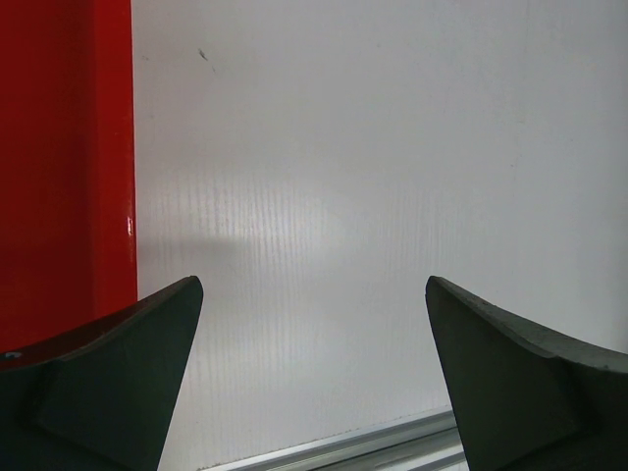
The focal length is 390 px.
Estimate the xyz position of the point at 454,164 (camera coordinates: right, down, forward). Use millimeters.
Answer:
(137, -71, 329)

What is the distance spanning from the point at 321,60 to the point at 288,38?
1.07 inches

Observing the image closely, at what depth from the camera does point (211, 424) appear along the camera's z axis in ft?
0.856

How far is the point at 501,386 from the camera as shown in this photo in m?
0.087

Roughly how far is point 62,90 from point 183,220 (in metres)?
0.093

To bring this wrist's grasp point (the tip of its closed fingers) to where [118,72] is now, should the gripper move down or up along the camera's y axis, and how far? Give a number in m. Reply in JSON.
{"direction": "up", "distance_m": 0.088}

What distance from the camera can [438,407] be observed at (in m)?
0.348

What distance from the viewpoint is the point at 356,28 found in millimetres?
282

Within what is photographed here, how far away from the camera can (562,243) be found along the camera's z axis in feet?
1.306

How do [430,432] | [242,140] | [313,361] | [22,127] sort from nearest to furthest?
[22,127] → [242,140] → [313,361] → [430,432]

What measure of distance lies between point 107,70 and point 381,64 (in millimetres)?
210

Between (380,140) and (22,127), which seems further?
(380,140)

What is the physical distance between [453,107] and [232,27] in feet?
0.640

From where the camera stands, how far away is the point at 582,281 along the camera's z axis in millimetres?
419

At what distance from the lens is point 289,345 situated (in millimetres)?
280

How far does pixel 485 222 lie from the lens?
13.76 inches

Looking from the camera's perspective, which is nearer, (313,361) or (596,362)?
(596,362)

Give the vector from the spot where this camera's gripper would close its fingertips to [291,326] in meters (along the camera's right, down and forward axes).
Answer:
(-0.004, 0.042, 0.129)

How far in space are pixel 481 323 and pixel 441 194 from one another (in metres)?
0.248

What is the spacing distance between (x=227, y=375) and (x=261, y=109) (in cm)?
18.2

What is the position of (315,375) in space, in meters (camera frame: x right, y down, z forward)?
(0.012, 0.099, 0.291)

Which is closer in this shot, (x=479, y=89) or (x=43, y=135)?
(x=43, y=135)

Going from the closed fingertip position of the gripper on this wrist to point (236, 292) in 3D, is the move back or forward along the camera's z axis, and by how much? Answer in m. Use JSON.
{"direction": "forward", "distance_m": 0.110}

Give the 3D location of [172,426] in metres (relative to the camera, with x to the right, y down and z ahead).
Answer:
(-0.082, 0.118, 0.250)

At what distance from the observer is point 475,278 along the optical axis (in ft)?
1.150

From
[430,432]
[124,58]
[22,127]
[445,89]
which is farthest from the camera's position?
[430,432]

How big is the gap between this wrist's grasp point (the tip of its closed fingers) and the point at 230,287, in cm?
11.8
